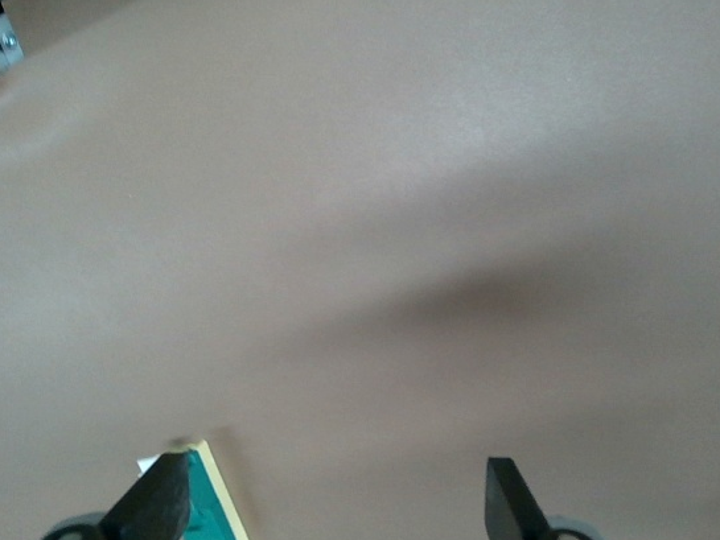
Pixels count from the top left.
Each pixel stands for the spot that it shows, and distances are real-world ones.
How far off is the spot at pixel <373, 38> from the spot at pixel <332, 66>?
3.5 cm
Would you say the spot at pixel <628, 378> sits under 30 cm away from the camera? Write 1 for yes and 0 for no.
0
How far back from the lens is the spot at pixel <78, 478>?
52.2 cm
